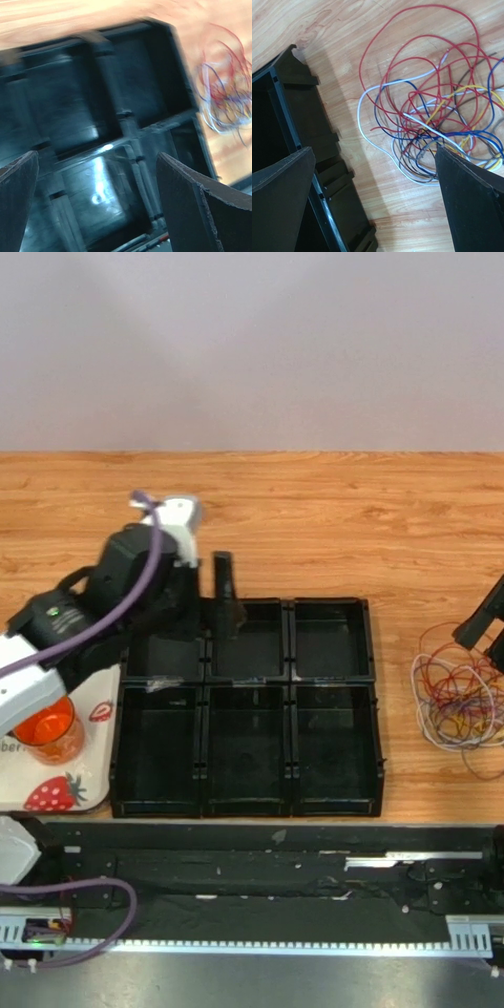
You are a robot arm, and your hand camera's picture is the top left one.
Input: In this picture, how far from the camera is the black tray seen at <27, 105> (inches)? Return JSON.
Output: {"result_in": 10.5}
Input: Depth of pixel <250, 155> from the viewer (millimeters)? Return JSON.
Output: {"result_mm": 521}
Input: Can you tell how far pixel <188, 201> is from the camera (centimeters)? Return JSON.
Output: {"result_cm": 9.8}
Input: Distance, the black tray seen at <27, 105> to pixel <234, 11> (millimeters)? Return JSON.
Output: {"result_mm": 480}
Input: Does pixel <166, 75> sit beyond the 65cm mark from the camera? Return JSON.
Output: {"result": false}
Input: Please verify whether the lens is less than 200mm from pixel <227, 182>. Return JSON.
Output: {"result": false}
